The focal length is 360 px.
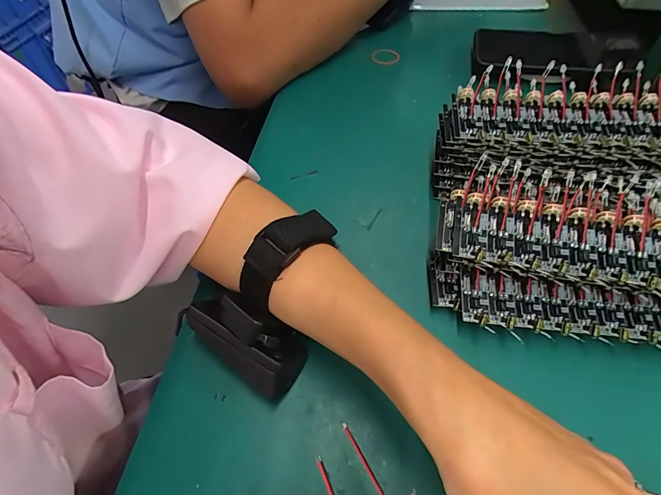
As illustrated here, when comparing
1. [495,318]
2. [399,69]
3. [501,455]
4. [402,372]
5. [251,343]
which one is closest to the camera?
[501,455]

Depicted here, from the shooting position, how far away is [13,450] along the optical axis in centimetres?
14.3

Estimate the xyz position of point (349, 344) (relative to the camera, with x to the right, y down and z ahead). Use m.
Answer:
(0.009, 0.044, 0.163)

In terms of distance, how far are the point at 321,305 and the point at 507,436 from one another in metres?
0.090

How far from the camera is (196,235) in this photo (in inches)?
7.94

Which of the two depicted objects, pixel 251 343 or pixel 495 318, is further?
pixel 495 318

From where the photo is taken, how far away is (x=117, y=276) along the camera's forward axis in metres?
0.197

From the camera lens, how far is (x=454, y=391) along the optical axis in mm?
140

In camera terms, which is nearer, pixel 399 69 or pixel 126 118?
pixel 126 118

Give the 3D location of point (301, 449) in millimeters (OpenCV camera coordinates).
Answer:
(-16, 111, 198)

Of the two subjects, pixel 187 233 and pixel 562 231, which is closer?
pixel 187 233

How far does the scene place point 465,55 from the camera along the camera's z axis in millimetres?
424

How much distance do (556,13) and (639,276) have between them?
462 millimetres

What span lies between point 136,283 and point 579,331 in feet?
0.849

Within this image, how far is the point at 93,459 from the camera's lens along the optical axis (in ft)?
0.726

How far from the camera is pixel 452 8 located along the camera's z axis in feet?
1.611

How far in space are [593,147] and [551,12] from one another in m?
0.375

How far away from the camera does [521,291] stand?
226 millimetres

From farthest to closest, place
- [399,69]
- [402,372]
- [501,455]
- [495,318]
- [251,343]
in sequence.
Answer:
[399,69], [495,318], [251,343], [402,372], [501,455]

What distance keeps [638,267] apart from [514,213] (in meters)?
0.073

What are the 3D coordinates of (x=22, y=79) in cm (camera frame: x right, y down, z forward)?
(-14.7, -8.0, 17.2)

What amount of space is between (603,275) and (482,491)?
0.491 feet

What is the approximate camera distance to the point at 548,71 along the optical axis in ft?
0.861
